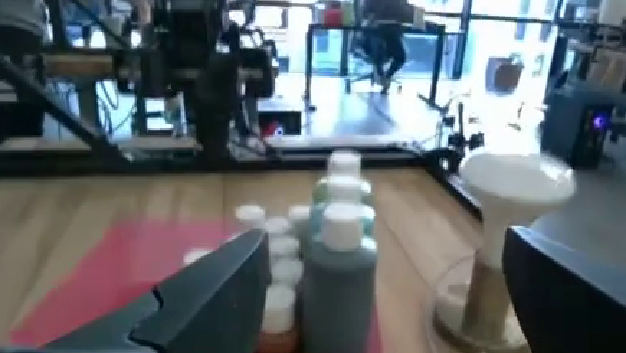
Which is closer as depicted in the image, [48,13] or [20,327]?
[20,327]

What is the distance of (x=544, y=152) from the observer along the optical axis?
11.760 feet

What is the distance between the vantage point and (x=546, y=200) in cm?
33.8

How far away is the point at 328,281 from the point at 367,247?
35 millimetres

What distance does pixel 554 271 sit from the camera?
81 mm

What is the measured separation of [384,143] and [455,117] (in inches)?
78.79

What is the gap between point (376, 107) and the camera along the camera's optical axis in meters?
4.385

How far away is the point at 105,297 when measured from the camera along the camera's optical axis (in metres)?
0.447

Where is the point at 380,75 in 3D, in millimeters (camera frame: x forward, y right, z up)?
(4701, 692, 1021)

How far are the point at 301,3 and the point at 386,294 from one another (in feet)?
14.126

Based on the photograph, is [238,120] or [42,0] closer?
[238,120]

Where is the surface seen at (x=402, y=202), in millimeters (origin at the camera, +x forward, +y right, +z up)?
(700, 136, -39)

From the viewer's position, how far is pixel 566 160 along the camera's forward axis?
131.82 inches

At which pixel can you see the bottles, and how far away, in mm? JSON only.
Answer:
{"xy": [336, 275], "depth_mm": 290}

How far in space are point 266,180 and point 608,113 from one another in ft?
10.850

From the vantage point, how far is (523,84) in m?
4.561

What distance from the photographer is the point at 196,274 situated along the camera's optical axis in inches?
3.21

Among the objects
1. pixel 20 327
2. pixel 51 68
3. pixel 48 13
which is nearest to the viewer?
pixel 20 327
